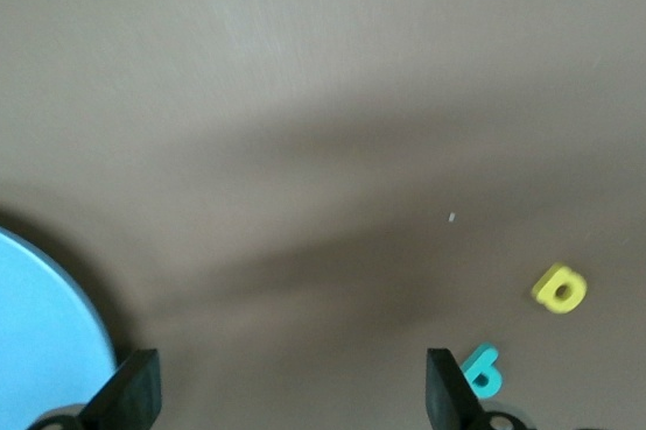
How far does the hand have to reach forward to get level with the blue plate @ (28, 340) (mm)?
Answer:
90 millimetres
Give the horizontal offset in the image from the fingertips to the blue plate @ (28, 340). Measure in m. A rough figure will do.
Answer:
Left 0.16 metres
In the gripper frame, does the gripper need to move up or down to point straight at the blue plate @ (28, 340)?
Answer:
Down
